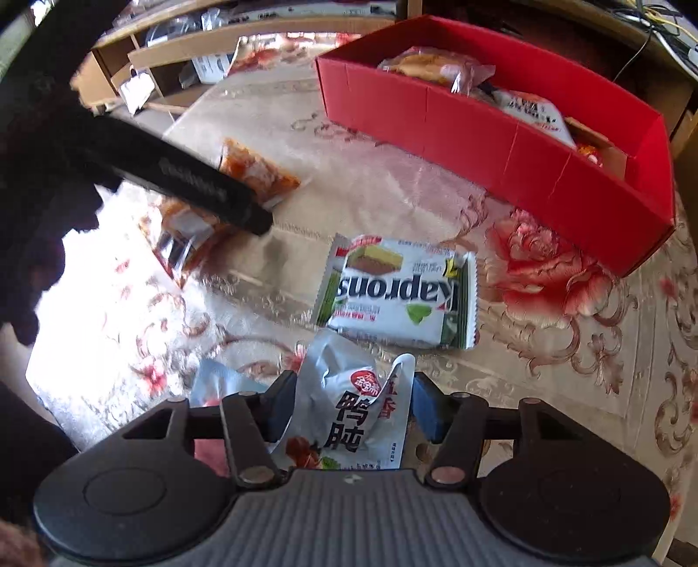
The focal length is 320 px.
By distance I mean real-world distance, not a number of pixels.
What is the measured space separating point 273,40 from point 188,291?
0.425 meters

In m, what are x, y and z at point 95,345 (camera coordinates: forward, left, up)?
(0.195, 0.201, -0.033)

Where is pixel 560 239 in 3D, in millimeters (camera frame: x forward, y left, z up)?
(194, -148, 45)

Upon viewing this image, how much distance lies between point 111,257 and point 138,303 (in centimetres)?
6.9

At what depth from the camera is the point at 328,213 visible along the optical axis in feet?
0.719

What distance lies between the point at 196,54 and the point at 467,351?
68.5cm

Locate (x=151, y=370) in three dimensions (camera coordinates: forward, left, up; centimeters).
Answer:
(18.4, 13.4, -4.5)

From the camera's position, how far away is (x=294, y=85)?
307 mm

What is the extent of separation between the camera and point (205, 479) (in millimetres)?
51

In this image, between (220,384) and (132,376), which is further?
(132,376)

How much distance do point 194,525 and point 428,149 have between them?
0.832 ft

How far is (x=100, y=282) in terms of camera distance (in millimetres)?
218

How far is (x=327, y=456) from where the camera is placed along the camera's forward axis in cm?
12.7

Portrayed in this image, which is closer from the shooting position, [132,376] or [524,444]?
[524,444]

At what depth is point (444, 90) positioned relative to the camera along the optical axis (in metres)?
0.169

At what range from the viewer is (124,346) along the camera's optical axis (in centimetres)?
19.3

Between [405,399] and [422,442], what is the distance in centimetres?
4.1

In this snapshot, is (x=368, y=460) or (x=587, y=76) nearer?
(x=368, y=460)

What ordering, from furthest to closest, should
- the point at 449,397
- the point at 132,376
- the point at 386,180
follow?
the point at 386,180 → the point at 132,376 → the point at 449,397

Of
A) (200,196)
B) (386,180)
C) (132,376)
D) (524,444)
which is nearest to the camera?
(524,444)

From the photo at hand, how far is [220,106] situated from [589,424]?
448 millimetres

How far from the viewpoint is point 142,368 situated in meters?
0.185

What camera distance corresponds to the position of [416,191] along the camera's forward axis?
22.1cm
